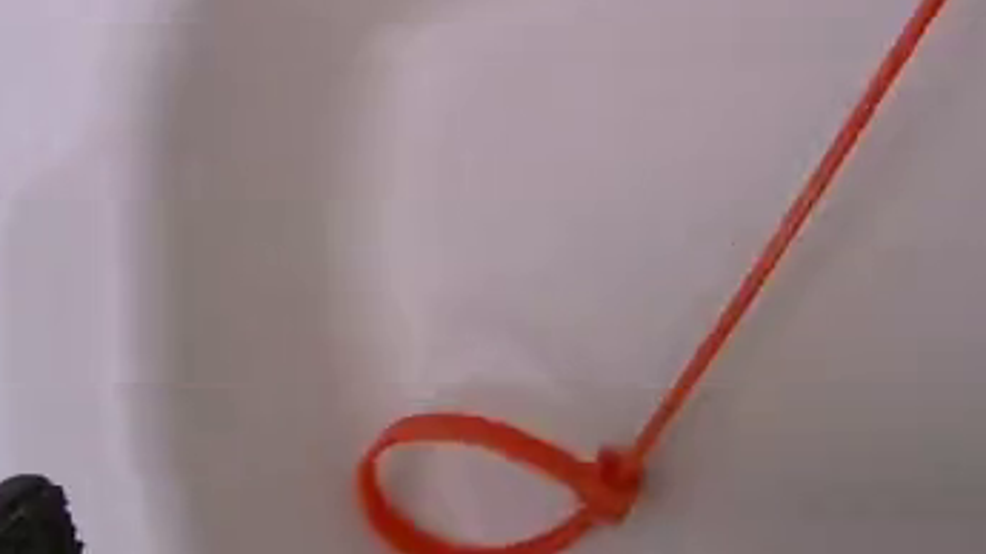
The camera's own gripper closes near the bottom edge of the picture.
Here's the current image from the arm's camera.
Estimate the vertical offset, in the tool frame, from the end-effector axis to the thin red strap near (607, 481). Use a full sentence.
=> The up/down move of the end effector in its own frame that lines it up with the thin red strap near (607, 481) is 5.1 cm down.
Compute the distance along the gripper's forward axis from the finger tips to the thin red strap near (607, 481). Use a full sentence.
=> Projected onto the approach axis, the distance from the fingertips to the thin red strap near (607, 481) comes to 5.9 cm.
